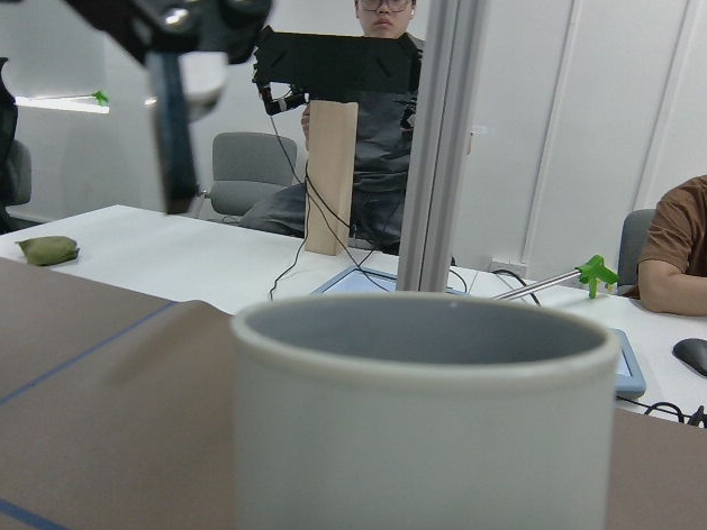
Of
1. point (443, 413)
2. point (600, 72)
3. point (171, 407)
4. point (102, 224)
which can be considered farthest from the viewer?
point (600, 72)

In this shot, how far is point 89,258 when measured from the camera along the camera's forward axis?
126.2cm

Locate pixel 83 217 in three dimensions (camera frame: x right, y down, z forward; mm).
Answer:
(-815, -145, 1573)

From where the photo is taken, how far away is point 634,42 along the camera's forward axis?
6.882 feet

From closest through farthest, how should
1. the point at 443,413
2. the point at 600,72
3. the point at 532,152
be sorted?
the point at 443,413 → the point at 600,72 → the point at 532,152

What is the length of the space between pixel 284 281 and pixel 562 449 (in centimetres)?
112.9

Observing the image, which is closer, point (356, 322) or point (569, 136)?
point (356, 322)

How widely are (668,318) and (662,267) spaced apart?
11.8 cm

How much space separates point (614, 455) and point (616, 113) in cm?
203.0

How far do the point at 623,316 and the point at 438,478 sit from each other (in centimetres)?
120.7

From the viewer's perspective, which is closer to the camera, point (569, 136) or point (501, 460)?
point (501, 460)

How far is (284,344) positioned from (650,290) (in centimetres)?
123.0

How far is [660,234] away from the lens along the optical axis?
123.7cm

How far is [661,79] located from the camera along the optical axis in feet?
6.925

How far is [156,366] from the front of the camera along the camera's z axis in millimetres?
661

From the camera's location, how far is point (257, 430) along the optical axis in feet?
0.329

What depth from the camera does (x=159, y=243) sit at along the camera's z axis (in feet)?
4.596

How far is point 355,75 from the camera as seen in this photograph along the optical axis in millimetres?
1220

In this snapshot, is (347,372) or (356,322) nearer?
(347,372)

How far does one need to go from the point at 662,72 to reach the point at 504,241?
955 mm

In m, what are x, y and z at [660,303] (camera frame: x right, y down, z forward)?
(0.687, 0.087, 1.161)

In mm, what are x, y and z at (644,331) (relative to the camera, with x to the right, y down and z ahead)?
(602, 138, 1072)

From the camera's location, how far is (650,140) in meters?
2.193
